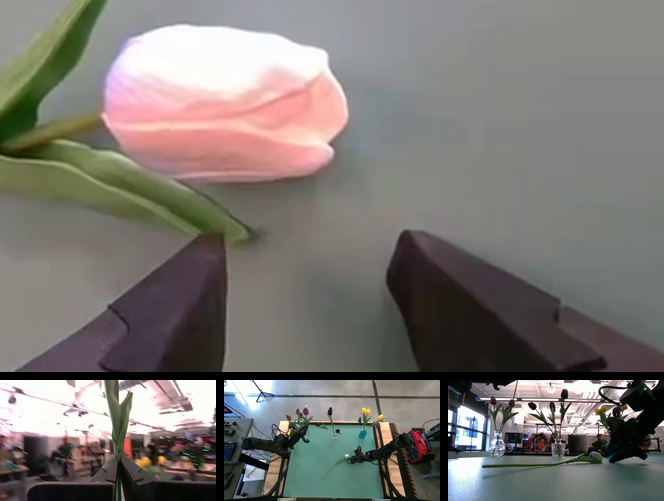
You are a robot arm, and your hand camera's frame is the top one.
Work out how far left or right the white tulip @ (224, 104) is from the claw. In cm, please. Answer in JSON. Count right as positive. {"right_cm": -1.8}
